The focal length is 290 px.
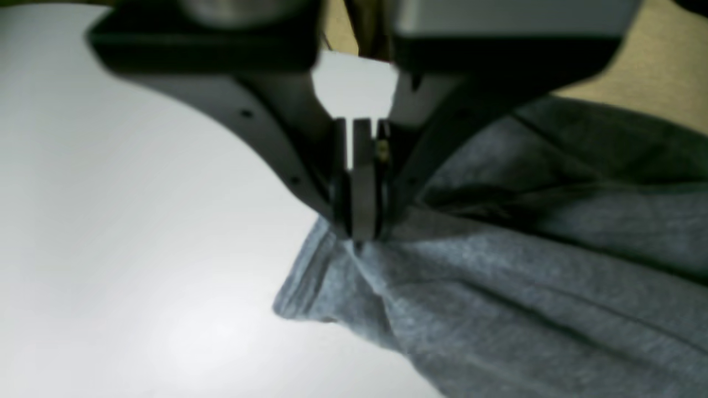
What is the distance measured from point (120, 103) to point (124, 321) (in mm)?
199

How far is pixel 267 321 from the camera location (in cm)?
18.5

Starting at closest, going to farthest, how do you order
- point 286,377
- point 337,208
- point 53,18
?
point 337,208, point 286,377, point 53,18

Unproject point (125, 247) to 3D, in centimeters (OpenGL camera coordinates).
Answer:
(-17.1, -3.6, -22.5)

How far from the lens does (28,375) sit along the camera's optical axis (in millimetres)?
203

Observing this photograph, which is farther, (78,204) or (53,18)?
(53,18)

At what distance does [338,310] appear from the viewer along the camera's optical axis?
0.168 m

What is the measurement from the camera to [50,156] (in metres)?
0.276

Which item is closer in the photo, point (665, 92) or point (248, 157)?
point (248, 157)

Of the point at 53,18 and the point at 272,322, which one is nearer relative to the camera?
the point at 272,322

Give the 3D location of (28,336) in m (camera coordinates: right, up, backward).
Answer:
(-0.244, -0.103, -0.214)

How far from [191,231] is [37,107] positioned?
0.261m

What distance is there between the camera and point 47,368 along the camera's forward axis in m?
0.202

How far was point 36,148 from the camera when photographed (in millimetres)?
284

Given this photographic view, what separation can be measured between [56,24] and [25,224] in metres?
0.282

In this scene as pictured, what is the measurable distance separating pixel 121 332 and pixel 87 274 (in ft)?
0.192

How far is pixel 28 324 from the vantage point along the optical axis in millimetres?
218

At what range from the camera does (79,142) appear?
27.4 centimetres

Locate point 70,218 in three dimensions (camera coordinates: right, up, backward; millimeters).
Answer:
(-232, -16, -245)

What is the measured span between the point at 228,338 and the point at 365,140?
0.161 metres

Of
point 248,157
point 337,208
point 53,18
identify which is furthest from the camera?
point 53,18

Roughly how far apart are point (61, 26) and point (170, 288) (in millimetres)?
395

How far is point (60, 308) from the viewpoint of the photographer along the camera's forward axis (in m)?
0.217
